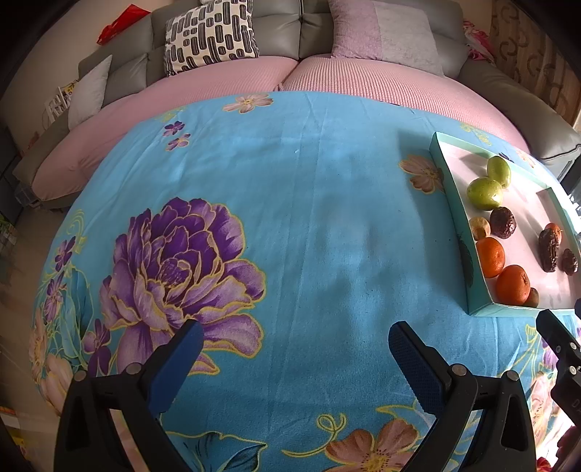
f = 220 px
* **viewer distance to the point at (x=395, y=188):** 20.8 cm.
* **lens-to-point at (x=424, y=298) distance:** 15.2 cm.
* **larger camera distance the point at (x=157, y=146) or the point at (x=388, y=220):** The point at (x=157, y=146).
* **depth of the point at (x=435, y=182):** 21.4 cm.
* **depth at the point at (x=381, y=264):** 16.8 cm.
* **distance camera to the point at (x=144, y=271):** 17.2 cm.
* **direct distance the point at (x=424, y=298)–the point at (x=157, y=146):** 40.1 cm.
